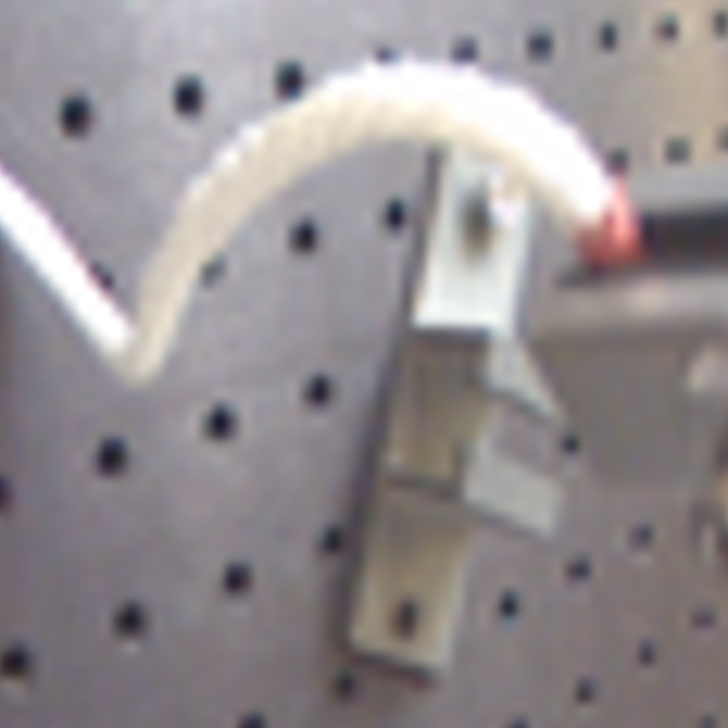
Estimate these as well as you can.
Camera distance of the spot at pixel [395, 621]? (Unit: m) Just the number. 0.298
Pick the farther one: the spot at pixel [646, 709] or the spot at pixel [395, 445]. spot at pixel [646, 709]
What's the spatial distance between the spot at pixel [395, 445] and the spot at pixel [433, 207]? (Unit: m) Just the number. 0.041
Give me the range from the camera to the spot at pixel [119, 131]. (Unit: m) Just the number. 0.249
Looking at this photo, is the spot at pixel [709, 320] or the spot at pixel [608, 56] farther from where the picture was taken? spot at pixel [608, 56]
Is the spot at pixel [433, 207] in excess of 0.1 metres from the lens? Answer yes or no. Yes
How much is the distance from the spot at pixel [119, 131] to the spot at pixel [395, 621]? (Unit: m) Just the number. 0.106
